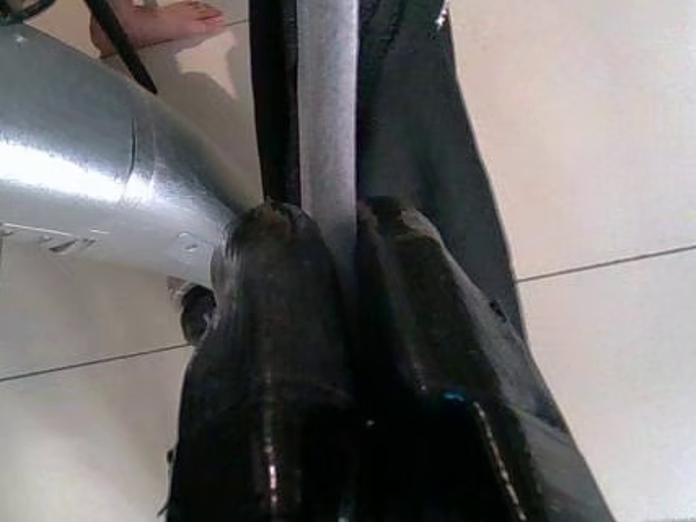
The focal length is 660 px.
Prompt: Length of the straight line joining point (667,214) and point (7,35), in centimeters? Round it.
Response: ~72 cm

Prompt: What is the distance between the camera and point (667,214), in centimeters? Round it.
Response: ~78 cm

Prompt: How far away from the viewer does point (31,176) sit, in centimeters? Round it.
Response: ~28 cm

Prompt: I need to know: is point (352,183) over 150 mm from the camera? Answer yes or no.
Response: No

